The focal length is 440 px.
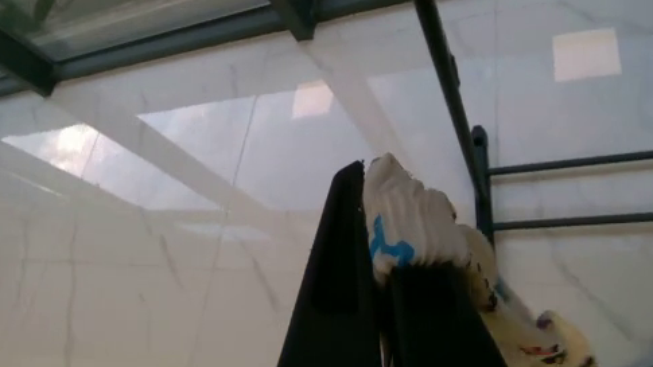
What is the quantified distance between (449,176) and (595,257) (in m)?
0.381

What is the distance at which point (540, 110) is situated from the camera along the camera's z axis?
112.4cm

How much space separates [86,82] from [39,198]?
1.817 ft

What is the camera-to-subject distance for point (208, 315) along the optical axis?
4.191 feet

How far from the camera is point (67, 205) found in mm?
1725

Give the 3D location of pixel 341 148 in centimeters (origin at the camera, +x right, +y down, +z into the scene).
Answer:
(4.6, -10.6, 132.3)

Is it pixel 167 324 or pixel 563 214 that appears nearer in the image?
pixel 563 214

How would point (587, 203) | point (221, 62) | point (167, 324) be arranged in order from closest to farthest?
point (587, 203)
point (167, 324)
point (221, 62)

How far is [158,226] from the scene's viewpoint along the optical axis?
1490 millimetres

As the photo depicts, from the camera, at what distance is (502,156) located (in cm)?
111.8

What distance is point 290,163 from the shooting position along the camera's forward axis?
1376mm

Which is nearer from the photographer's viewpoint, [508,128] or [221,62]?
[508,128]

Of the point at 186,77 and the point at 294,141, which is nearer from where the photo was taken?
the point at 294,141

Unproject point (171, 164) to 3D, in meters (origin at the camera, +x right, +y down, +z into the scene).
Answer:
(-0.550, -0.068, 1.579)

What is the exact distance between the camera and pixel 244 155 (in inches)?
57.59

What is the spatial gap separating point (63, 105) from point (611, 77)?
2.103 m

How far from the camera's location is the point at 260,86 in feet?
5.084

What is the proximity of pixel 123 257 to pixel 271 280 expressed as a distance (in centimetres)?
59.5

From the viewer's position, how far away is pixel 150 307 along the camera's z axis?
137.1 cm

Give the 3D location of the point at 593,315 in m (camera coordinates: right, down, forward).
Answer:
(0.558, 0.276, 0.913)

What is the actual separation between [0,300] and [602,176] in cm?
204.4

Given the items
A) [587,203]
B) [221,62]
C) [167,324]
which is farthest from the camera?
[221,62]

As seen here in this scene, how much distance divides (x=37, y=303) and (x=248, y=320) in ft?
2.991
